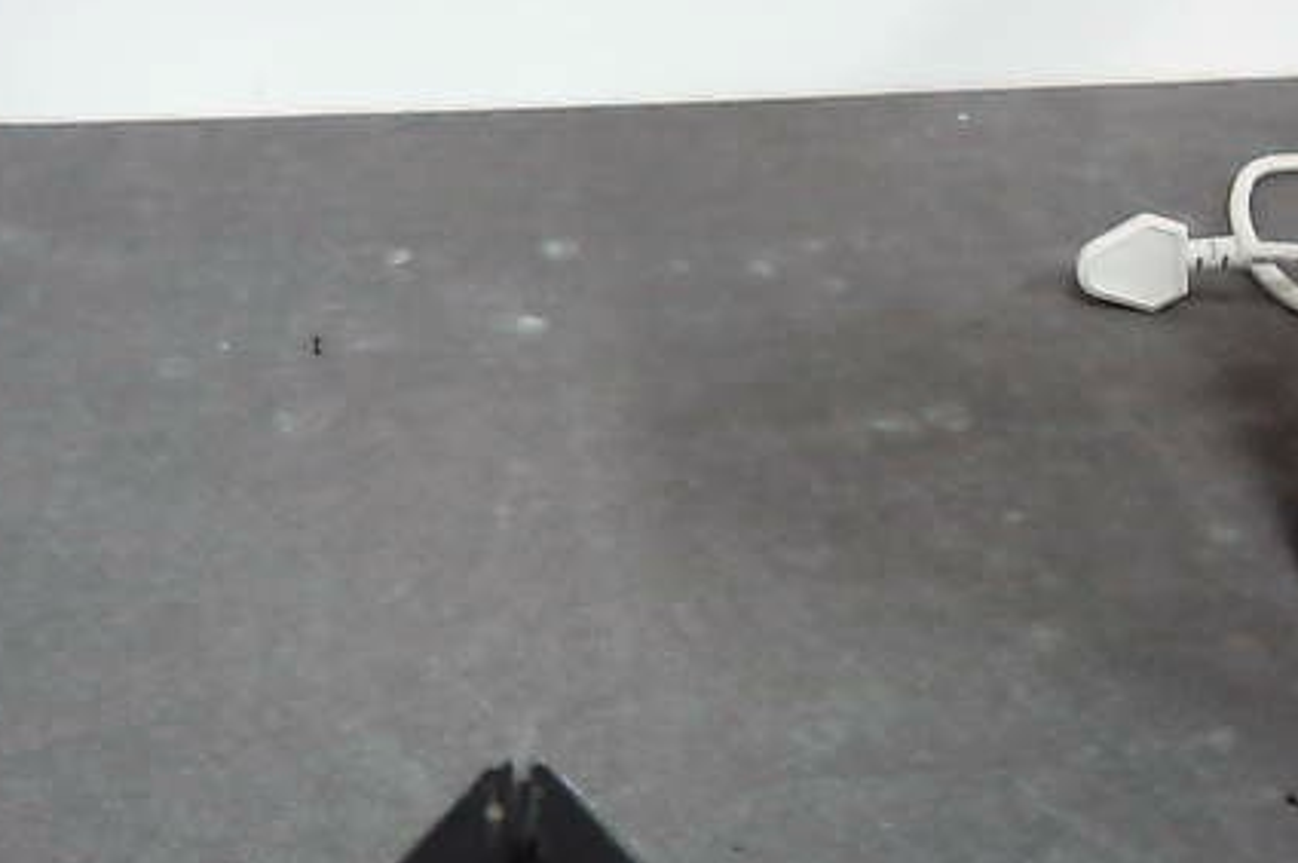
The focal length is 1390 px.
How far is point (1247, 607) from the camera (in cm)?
35.1
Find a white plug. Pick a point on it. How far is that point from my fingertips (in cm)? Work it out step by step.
Where the fingertips would meet: pixel (515, 812), depth ≈ 13.3 cm
White plug: pixel (1137, 264), depth ≈ 50.2 cm
Forward = object depth - fingertip depth = 50.2 - 13.3 = 36.9 cm
Right of the fingertips ≈ 22.3 cm
Down from the fingertips ≈ -12.3 cm
Distance = √(forward² + right² + down²) = √(36.9² + 22.3² + (-12.3)²) = 44.8 cm
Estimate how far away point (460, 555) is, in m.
0.375
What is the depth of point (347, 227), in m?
0.578
